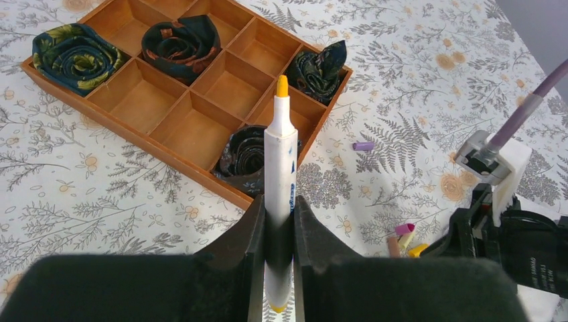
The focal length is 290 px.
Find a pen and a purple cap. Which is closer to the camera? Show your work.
Pen: at (280, 132), depth ≈ 10.4 cm
Purple cap: at (362, 145), depth ≈ 44.3 cm
Depths: 10.4 < 44.3
Answer: pen
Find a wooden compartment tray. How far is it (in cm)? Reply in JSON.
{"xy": [178, 119], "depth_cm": 38.5}
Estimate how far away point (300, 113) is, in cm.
43.9
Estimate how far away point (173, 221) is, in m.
0.353
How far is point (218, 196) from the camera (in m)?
0.376
